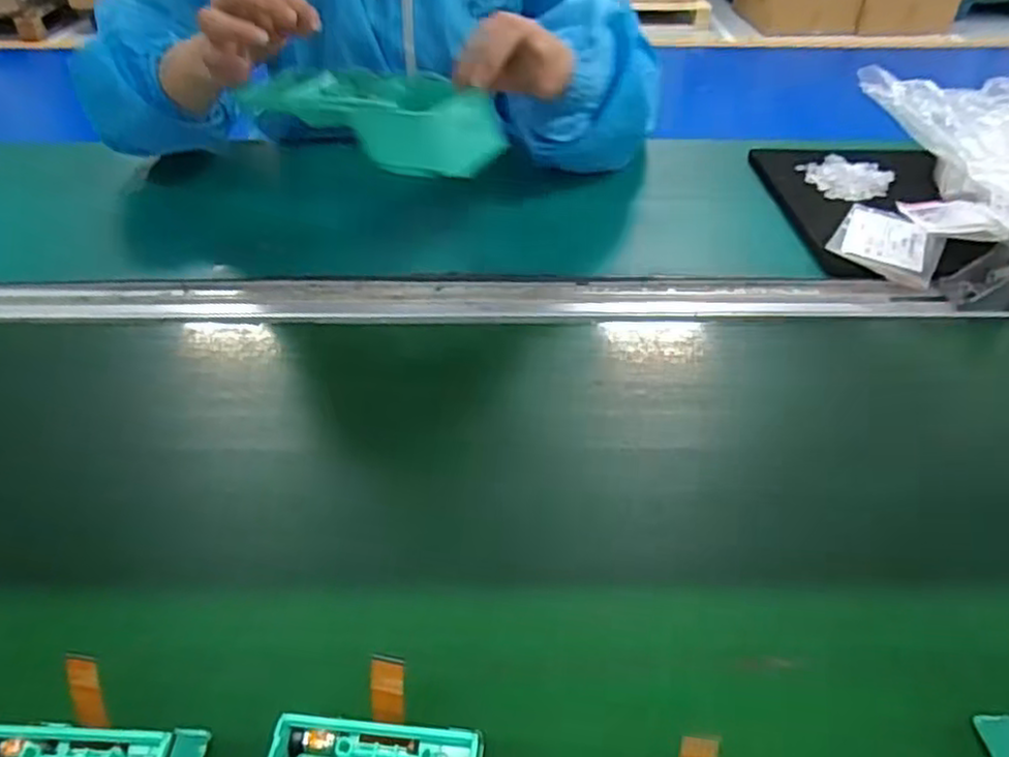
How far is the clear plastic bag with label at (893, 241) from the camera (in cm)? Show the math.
Endpoints: (840, 223), (936, 269)
Actual span ≈ 8.6 cm
Apparent span = √((936 - 840)² + (269 - 223)²) = 106 px
Focal length ≈ 720 px
Distance from the camera = focal length × actual span / apparent span = 720 × 8.6 / 106 = 58.4 cm
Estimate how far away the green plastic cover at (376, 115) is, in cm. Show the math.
Endpoints: (245, 110), (501, 119)
Actual span ≈ 18.8 cm
Apparent span = √((501 - 245)² + (119 - 110)²) = 256 px
Distance from the camera = focal length × actual span / apparent span = 720 × 18.8 / 256 = 52.9 cm
